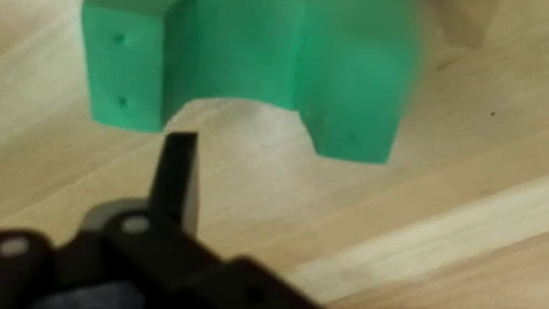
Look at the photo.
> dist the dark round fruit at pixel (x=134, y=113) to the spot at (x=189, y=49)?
There isn't a dark round fruit in this view.
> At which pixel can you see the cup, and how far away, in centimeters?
The camera can't see the cup from here.
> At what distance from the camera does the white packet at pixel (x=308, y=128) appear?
I can't tell, because I don't see any white packet.
> Is it the case that the green block at pixel (x=252, y=37) lies farther from the camera than the spot at (x=38, y=152)? (Y/N)
N
